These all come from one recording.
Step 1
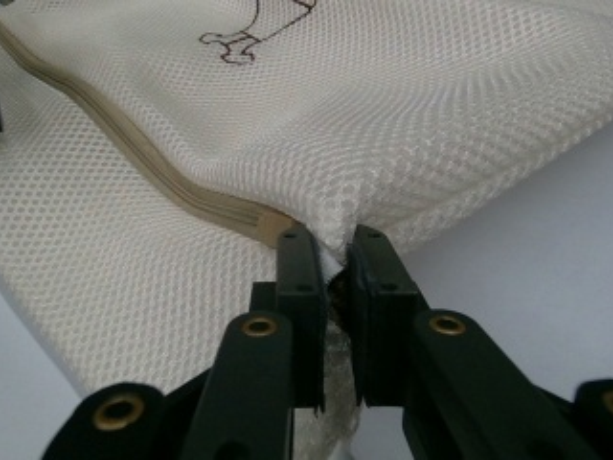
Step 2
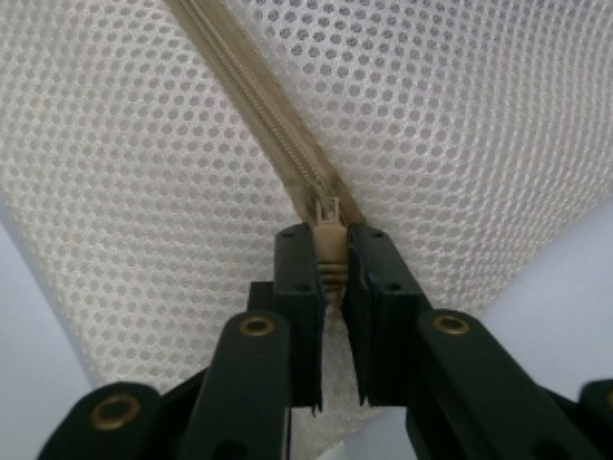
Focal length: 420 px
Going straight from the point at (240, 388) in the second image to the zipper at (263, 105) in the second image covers 3.0 inches.
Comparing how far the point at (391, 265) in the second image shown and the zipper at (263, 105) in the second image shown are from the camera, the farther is the zipper at (263, 105) in the second image shown.
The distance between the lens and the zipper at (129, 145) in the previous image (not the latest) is 8.3 inches.
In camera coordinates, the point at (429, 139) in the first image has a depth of 5.4 inches.
